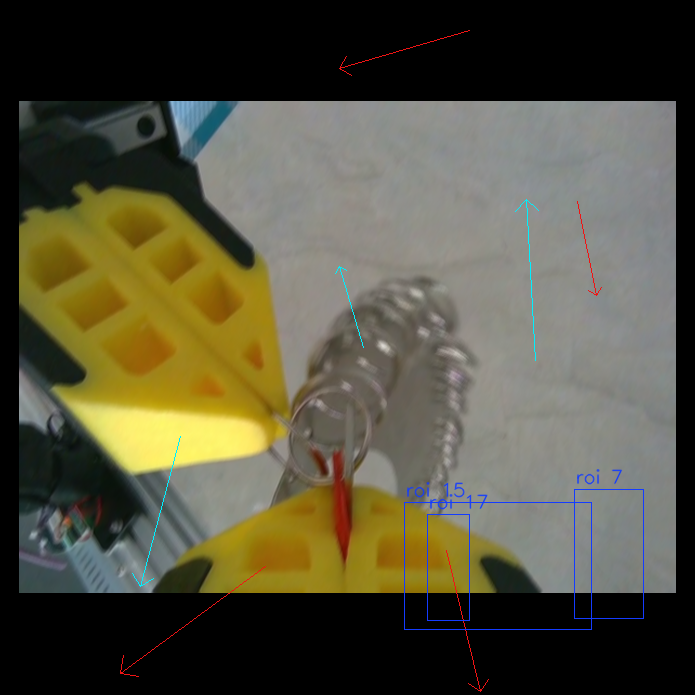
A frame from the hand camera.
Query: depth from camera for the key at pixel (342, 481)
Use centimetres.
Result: 8.1 centimeters.
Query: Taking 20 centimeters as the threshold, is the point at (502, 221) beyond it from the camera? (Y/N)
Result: Y.
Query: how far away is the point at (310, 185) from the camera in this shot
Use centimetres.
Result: 58.0 centimeters.
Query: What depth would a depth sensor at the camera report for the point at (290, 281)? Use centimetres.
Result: 54.1 centimeters.
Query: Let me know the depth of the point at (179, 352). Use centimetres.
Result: 8.3 centimeters.
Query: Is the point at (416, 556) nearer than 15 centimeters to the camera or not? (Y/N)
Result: Y.
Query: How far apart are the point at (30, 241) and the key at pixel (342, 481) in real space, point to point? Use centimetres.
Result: 7.7 centimeters.
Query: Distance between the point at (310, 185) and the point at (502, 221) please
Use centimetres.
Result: 26.0 centimeters.
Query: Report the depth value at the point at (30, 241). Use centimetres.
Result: 8.2 centimeters.
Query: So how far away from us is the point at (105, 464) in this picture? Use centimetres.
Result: 53.8 centimeters.
